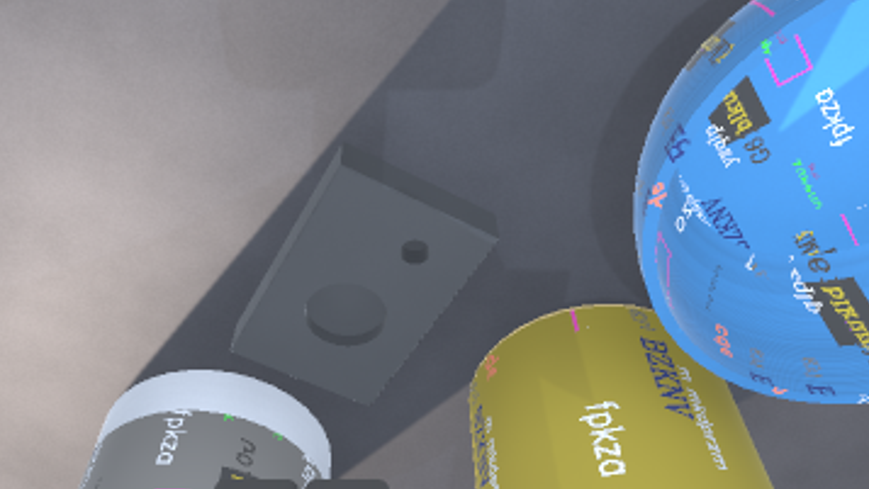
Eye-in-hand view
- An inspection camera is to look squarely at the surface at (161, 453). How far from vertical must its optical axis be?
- approximately 90 deg
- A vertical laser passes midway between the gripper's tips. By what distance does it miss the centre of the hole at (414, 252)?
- approximately 2.8 centimetres
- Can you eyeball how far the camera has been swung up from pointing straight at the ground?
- approximately 36 deg
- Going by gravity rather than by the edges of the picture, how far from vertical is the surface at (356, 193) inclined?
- approximately 90 deg
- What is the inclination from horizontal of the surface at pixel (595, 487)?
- approximately 90 deg
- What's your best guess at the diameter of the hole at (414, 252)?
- approximately 0.7 centimetres
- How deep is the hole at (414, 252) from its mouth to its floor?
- approximately 0.5 centimetres
